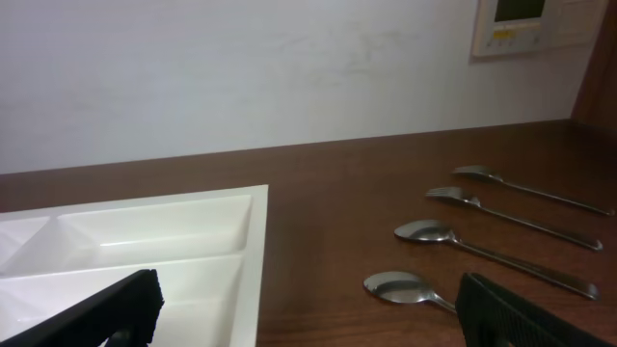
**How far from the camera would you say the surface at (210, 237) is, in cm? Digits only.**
39.8

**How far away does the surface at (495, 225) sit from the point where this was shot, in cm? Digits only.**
37.7

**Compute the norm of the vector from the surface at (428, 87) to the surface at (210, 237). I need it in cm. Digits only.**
47.7

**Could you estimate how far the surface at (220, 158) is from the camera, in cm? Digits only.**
60.5

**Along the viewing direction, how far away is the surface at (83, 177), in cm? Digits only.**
58.0

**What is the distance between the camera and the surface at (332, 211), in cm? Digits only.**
42.8

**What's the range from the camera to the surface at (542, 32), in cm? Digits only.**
56.4

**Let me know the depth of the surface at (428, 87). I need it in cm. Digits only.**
59.7

